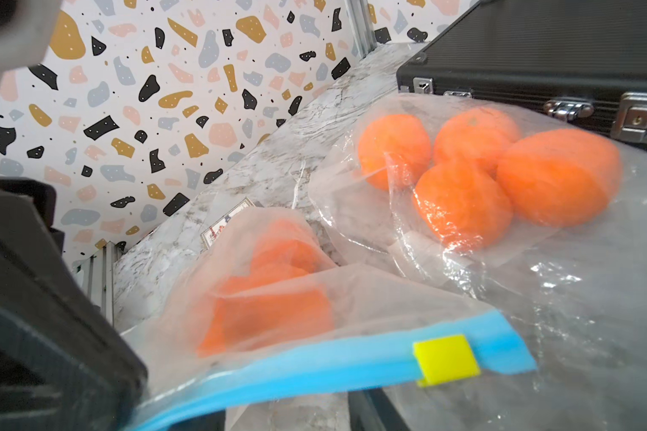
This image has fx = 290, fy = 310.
**Question:** How far does the TCP still need to travel forward to reach the level of the black case located at [586, 49]? I need it in centimeters.
**Answer:** ~23.5 cm

**Question:** Robot, how far forward along the gripper's axis is the orange located at [561, 169] from your fingertips? I need it in centimeters.
**Answer:** ~12.6 cm

**Question:** What's the sideways correction so the jaws line up with the orange located at [561, 169]? I need it in centimeters.
**Answer:** 18.5 cm right

**Question:** What lateral and vertical jog brings the TCP onto the line toward the black case located at [586, 49]? I need it in centimeters.
**Answer:** 27.0 cm right and 9.8 cm up

